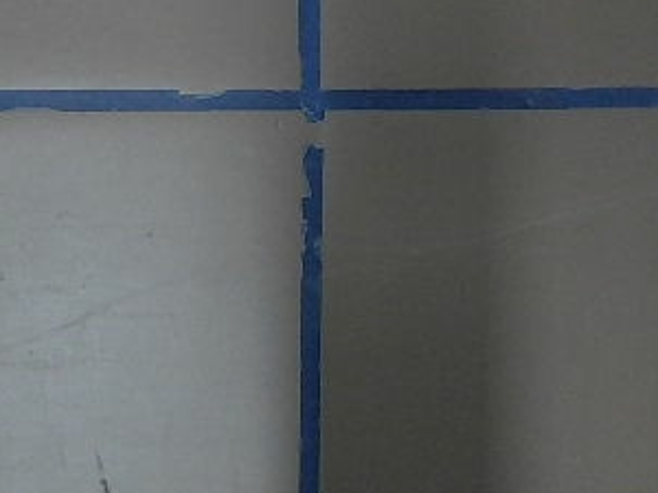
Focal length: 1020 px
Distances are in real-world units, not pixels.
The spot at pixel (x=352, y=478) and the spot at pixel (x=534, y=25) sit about 239 millimetres from each other.
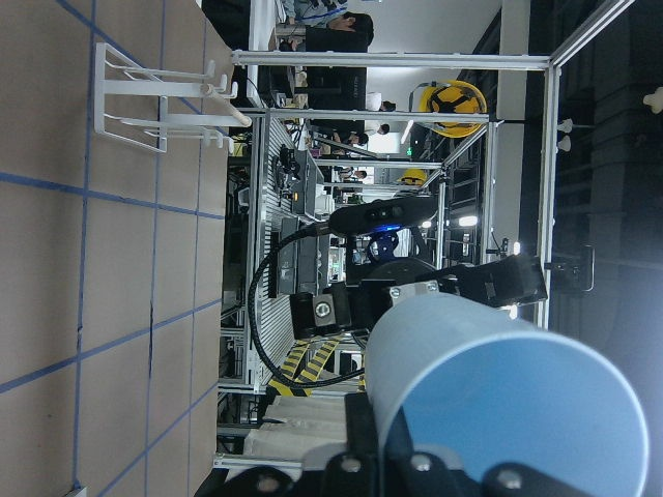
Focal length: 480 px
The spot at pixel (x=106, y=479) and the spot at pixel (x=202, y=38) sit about 955 millimetres from each other.
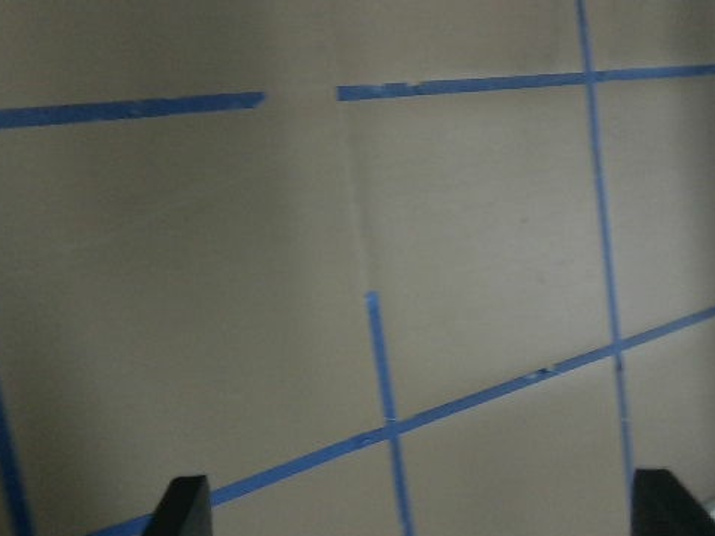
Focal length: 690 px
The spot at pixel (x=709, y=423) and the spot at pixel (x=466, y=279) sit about 363 millimetres from each other.
